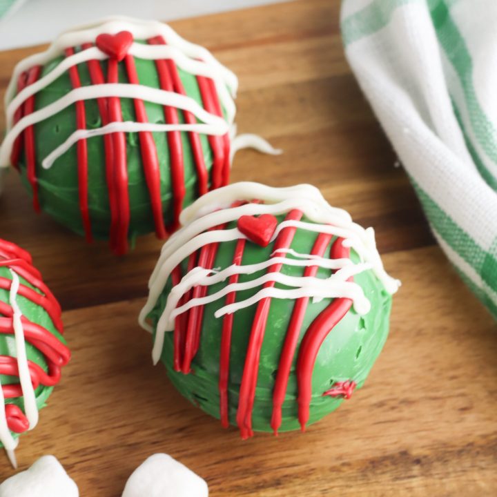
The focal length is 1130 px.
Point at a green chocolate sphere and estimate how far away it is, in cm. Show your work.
Pixel: (332, 353)
Opposite edges: (164, 363), (388, 319)
Apparent size = √((388 - 164)² + (363 - 319)²) = 228 px
Actual size ≈ 5.6 cm
Distance = focal length × actual size / apparent size = 1130 × 5.6 / 228 = 27.8 cm
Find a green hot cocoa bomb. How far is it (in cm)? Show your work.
Pixel: (268, 307)
Opposite edges: (262, 429), (275, 189)
Apparent size = √((275 - 262)² + (429 - 189)²) = 240 px
Actual size ≈ 5.9 cm
Distance = focal length × actual size / apparent size = 1130 × 5.9 / 240 = 27.8 cm
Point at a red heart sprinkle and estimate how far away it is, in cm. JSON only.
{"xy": [258, 228], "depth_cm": 27.8}
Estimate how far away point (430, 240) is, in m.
0.336
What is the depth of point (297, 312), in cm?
27.0
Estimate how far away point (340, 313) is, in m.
0.272
